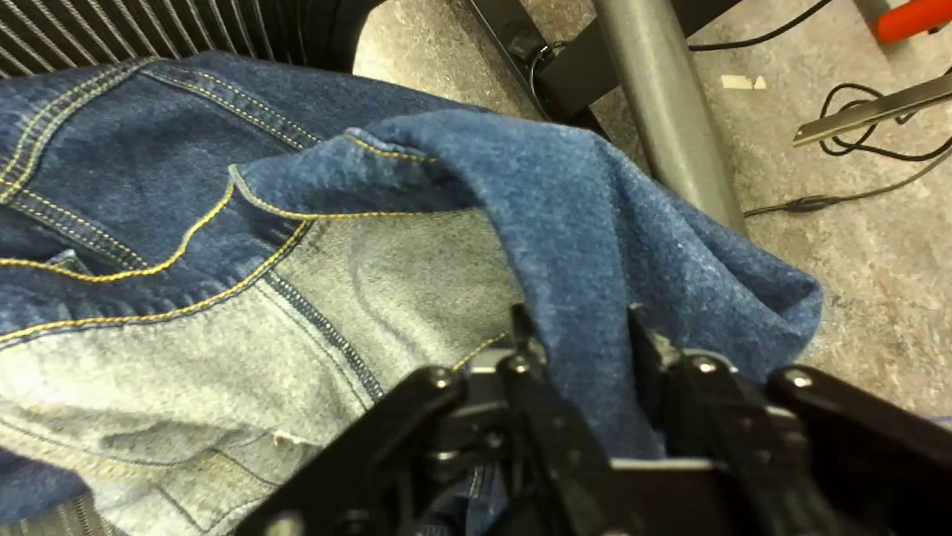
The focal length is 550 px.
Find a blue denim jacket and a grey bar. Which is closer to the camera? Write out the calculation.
Blue denim jacket: at (226, 278), depth ≈ 23.4 cm
Grey bar: at (645, 42), depth ≈ 20.5 cm
Depths: 20.5 < 23.4
Closer to the camera: grey bar
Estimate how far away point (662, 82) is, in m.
0.205
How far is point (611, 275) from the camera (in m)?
0.145
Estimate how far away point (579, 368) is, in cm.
13.5
